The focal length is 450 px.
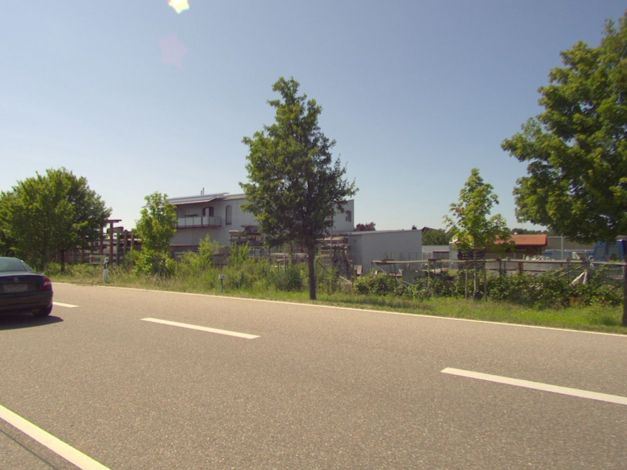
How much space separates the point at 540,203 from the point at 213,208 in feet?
163

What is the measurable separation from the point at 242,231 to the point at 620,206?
1855 inches

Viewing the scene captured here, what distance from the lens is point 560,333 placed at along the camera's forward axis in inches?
303

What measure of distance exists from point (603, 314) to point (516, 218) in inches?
166

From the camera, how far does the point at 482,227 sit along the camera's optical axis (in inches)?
772

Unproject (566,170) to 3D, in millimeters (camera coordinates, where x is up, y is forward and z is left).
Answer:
(1652, 12767, -6591)

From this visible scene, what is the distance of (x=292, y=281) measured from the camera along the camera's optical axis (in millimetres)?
24764

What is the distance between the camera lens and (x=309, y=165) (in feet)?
55.6

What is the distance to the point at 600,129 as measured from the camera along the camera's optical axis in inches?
462

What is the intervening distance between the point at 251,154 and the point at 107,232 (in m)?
30.6

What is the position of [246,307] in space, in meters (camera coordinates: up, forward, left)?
(-1.72, 10.95, 1.65)

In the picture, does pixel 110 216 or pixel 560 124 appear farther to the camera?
pixel 110 216

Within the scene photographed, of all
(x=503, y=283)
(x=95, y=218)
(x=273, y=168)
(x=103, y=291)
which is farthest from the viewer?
(x=95, y=218)

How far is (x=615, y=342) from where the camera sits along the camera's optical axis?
7.13 metres

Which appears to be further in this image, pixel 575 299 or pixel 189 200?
pixel 189 200

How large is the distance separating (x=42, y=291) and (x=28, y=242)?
2466cm

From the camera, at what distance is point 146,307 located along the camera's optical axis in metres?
10.8

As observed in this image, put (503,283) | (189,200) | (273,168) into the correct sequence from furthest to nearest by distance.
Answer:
(189,200) > (503,283) > (273,168)

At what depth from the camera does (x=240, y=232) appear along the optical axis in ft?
183

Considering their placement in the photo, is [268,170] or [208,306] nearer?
[208,306]

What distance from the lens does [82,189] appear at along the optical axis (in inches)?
1335

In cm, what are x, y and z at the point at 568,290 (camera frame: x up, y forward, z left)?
(-216, 1931, -1006)

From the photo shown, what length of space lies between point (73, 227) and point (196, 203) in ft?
91.6
